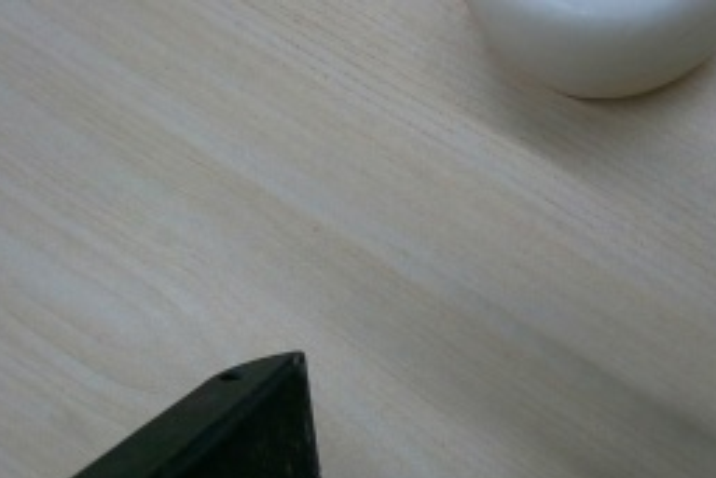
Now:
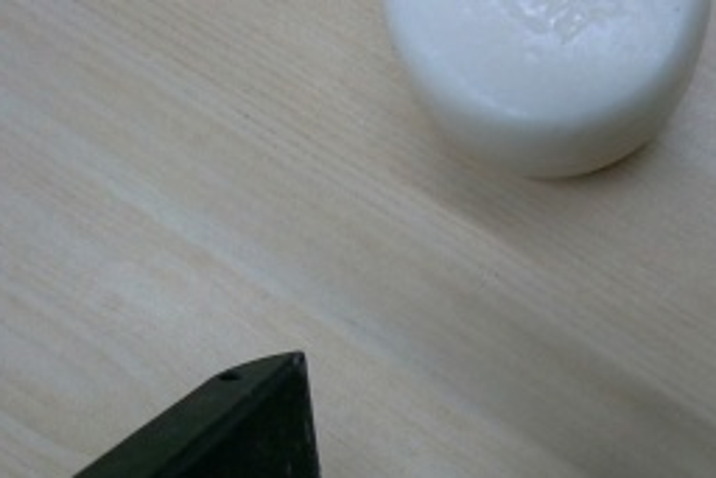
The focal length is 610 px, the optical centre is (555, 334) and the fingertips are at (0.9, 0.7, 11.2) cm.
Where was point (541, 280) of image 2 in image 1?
[598, 207]
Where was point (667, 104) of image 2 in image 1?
out of view
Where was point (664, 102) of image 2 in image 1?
out of view
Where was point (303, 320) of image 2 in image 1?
[353, 251]
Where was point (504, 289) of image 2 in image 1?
[561, 216]
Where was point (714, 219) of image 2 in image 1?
out of view
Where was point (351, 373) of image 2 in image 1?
[403, 304]
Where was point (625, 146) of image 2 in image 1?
[690, 56]
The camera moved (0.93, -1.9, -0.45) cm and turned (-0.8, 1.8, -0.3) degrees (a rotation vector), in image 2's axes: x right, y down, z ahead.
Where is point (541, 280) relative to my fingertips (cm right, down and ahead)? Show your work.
In image 1: (598, 207)
Lens distortion: small
Without the rotation = (598, 207) rotated by (0.8, -1.8, 0.3) degrees = (580, 198)
Disparity in y = 198 − 280 = -82 px
Pixels from centre = 198 − 334 = -136 px
Depth = (focal length × move down − pixels from centre × move ahead) ÷ disparity = (610 × (-1.9) − (-136) × (-0.45)) ÷ (-82) = (-1159 − 61.2) ÷ (-82) = -1220.2 ÷ (-82) = 14.9 cm
Right of the camera = (x − centre x) × depth ÷ focal length = (541 − 555) × 14.9 ÷ 610 = -0.3 cm
Down from the camera = (y − centre y) × depth ÷ focal length = (280 − 334) × 14.9 ÷ 610 = -1.3 cm
From the fingertips = (right, down, depth) − fingertips = (-0.3, -1.3, 14.9) − (0.9, 0.7, 11.2) = (-1.2, -2.0, 3.7) cm
Between the fingers? no
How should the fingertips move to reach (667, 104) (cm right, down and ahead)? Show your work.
In image 1: out of view, so can't triangulate
Depth ≈ 12.4 cm
Right of the camera = (x − centre x) × depth ÷ focal length = (667 − 555) × 12.4 ÷ 610 = 2.3 cm
Down from the camera = (y − centre y) × depth ÷ focal length = (104 − 334) × 12.4 ÷ 610 = -4.7 cm
From the fingertips = (right, down, depth) − fingertips = (2.3, -4.7, 12.4) − (0.9, 0.7, 11.2) = (1.4, -5.4, 1.2) cm
Between the fingers? no
